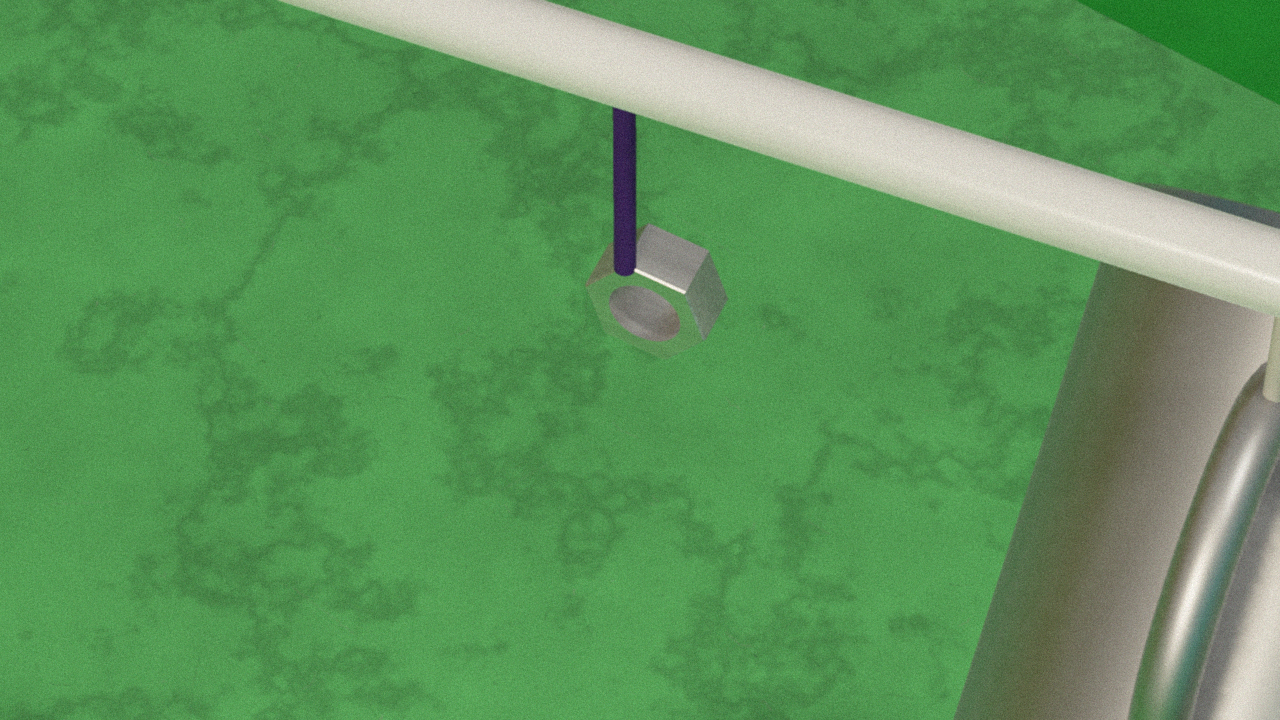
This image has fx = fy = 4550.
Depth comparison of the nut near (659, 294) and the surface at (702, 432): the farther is the surface at (702, 432).
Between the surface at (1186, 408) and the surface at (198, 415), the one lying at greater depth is the surface at (198, 415).
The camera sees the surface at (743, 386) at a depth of 46.0 inches.
